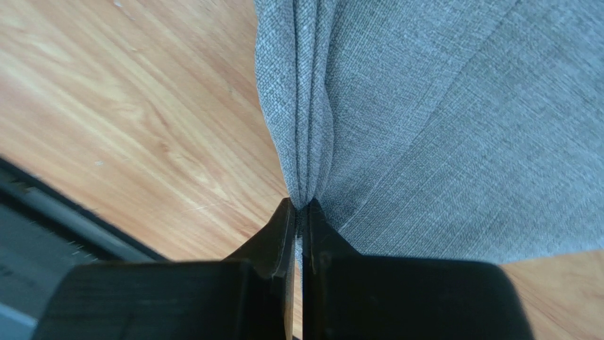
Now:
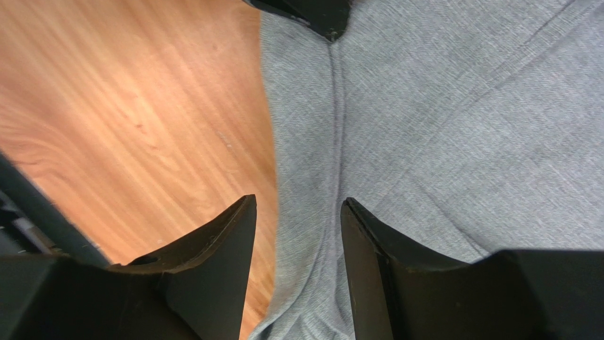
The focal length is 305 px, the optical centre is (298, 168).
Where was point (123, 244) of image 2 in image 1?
[61, 171]
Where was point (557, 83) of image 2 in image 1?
out of view
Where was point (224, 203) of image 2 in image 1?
[150, 100]
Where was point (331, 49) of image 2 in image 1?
moved
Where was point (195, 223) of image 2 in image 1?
[127, 134]
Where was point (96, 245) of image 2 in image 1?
[37, 176]
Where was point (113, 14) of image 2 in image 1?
out of view
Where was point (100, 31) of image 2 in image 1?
out of view
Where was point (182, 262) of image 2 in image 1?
on the gripper
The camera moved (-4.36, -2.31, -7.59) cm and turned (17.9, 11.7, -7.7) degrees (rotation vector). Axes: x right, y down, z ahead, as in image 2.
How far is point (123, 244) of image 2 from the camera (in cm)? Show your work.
Match in image 1: (61, 171)
Lens distortion: small
Without the rotation = (61, 171) rotated by (-17.9, -11.7, 7.7) degrees = (-78, 235)
Parallax in x = -78 - 123 = -201 px
Pixels from centre = -78 - 298 = -376 px
Depth = (focal length * move right - pixels from centre * move ahead) / parallax = (305 * (-4.36) - (-376) * (-7.59)) / (-201) = (-1329.8 - 2853.84) / (-201) = -4183.64 / (-201) = 20.8 cm
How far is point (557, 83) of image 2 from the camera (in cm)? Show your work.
Match in image 1: out of view, so can't triangulate
Estimated depth: about 18.7 cm
